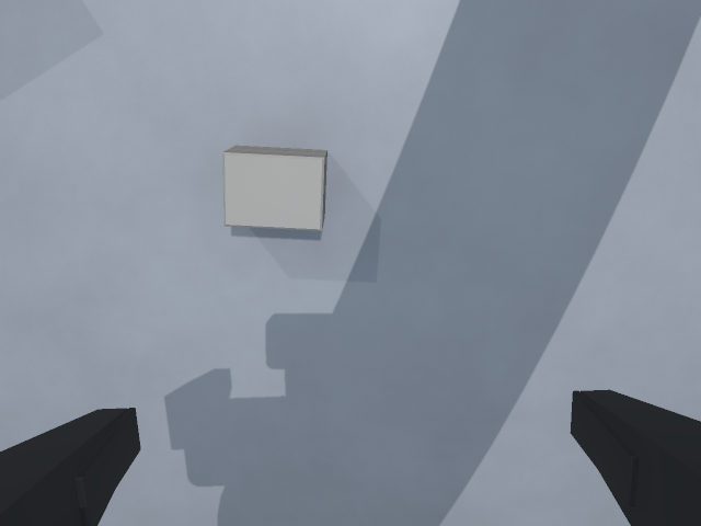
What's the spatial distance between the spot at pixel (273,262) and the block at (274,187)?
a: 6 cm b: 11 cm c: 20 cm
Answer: a
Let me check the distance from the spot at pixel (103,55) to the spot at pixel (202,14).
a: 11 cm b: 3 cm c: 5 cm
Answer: c
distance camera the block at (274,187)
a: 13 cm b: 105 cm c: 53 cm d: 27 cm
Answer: d
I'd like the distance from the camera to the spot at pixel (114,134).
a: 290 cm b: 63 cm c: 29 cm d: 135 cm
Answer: c
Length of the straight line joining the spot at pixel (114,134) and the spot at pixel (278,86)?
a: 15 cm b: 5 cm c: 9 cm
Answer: c
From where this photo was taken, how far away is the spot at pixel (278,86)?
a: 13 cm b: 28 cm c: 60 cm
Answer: b
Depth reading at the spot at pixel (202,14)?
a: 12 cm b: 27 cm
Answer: b
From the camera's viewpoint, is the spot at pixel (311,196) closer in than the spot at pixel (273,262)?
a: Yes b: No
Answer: a
